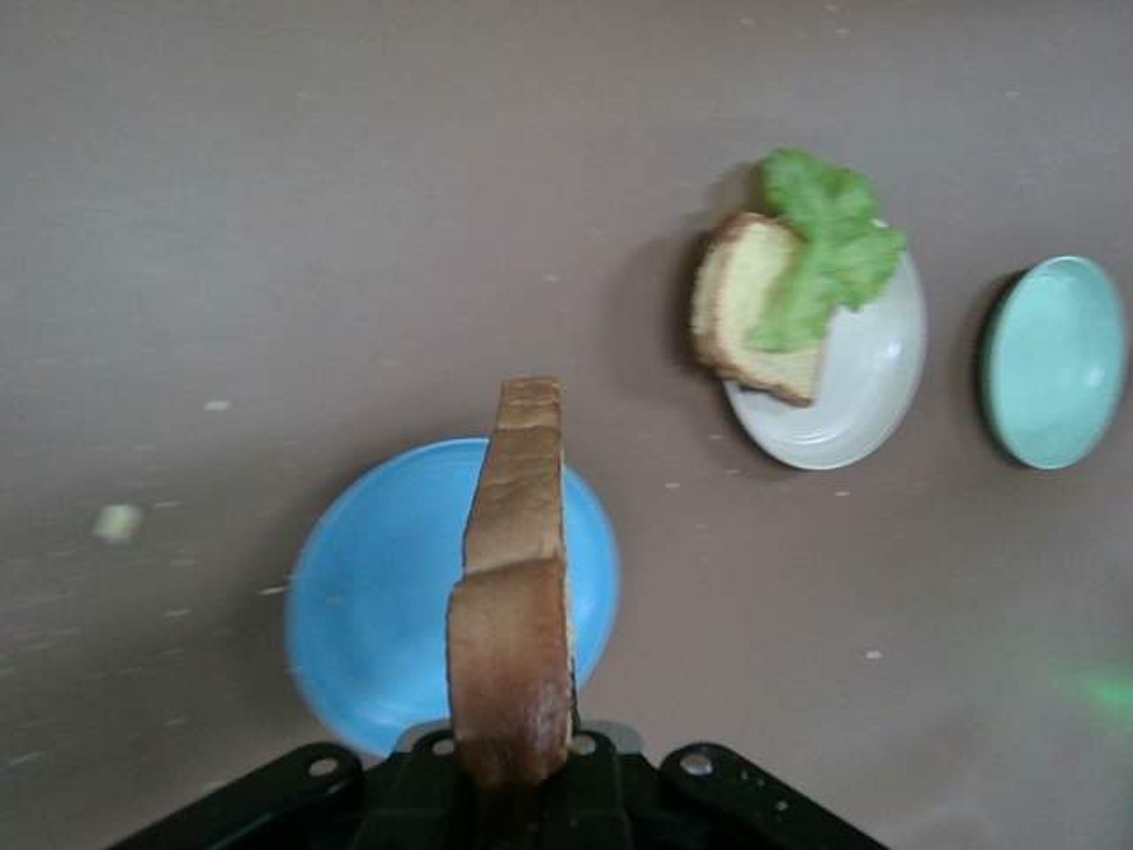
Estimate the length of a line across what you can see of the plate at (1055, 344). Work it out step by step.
Real span: about 19.4 cm
Opposite edges: (1054, 259), (1054, 468)
Apparent span = 468 - 259 = 209 px
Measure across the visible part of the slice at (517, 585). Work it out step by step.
Real span: about 1.6 cm
Opposite edges: (456, 588), (566, 584)
Apparent span = sqrt((566 - 456)^2 + (588 - 584)^2) = 110 px
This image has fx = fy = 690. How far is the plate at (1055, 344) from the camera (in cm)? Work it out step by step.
Distance from the camera = focal length * real span / apparent span = 690 * 19.4 / 209 = 64.0 cm
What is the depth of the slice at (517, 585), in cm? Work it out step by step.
Distance from the camera = focal length * real span / apparent span = 690 * 1.6 / 110 = 10.0 cm
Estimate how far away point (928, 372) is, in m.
0.590
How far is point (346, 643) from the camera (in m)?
0.393
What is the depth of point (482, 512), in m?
0.118
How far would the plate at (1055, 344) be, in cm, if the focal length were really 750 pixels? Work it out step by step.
Distance from the camera = focal length * real span / apparent span = 750 * 19.4 / 209 = 69.6 cm
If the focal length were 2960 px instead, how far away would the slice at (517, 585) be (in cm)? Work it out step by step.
Distance from the camera = focal length * real span / apparent span = 2960 * 1.6 / 110 = 43.1 cm
